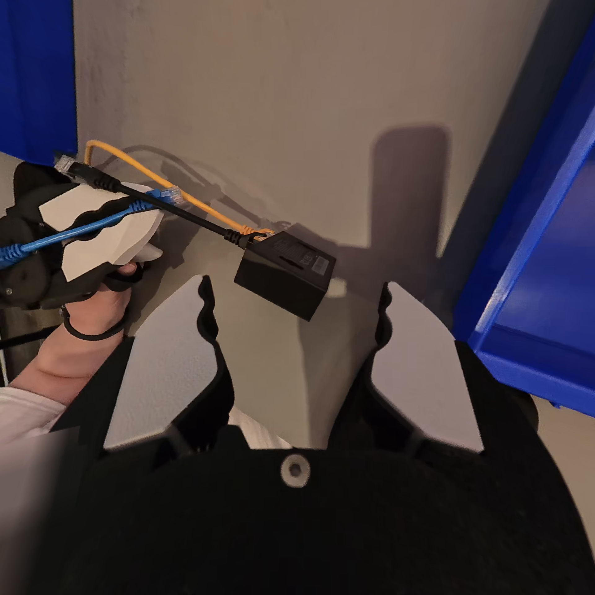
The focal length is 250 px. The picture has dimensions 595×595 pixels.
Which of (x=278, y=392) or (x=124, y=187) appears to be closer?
(x=124, y=187)

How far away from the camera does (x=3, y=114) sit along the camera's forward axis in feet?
0.800

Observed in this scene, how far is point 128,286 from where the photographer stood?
0.746 ft

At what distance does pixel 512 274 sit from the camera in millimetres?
90

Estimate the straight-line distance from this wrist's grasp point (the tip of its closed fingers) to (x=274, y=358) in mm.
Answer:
151

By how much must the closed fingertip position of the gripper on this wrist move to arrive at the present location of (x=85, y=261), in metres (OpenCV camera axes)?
(-0.166, -0.018, 0.053)

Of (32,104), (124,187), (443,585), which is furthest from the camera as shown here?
(32,104)

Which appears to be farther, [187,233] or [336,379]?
[187,233]

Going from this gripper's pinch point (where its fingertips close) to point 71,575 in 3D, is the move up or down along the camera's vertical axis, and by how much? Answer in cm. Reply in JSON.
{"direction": "down", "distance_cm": 5.1}

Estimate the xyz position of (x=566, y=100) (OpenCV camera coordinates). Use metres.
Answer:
(0.126, -0.093, 0.117)

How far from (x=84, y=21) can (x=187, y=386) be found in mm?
412

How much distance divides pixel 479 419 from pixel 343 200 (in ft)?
0.584

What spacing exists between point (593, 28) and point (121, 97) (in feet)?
1.213

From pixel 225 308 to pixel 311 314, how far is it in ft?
0.525

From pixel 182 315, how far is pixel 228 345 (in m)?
0.208

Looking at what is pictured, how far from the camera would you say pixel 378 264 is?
0.204 meters

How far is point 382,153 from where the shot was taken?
7.23 inches

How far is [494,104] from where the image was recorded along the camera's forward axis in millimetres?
154

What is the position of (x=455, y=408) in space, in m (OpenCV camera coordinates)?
(0.041, 0.029, 0.065)

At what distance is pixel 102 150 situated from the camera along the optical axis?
11.62 inches

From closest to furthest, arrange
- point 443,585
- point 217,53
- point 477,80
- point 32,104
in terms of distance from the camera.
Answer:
1. point 443,585
2. point 477,80
3. point 217,53
4. point 32,104

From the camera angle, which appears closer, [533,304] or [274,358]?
[533,304]

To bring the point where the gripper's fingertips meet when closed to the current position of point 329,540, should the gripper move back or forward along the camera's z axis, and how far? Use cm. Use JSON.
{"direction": "back", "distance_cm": 10.2}

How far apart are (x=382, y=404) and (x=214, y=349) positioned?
0.052 meters

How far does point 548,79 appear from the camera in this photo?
14.2cm

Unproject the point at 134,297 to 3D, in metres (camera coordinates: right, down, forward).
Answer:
(-0.224, 0.000, 0.341)

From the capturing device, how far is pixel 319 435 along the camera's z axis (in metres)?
0.273
